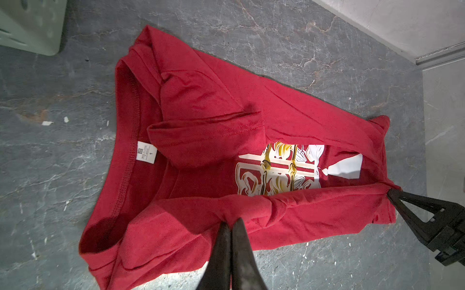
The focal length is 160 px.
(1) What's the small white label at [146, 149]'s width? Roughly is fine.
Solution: 2 cm
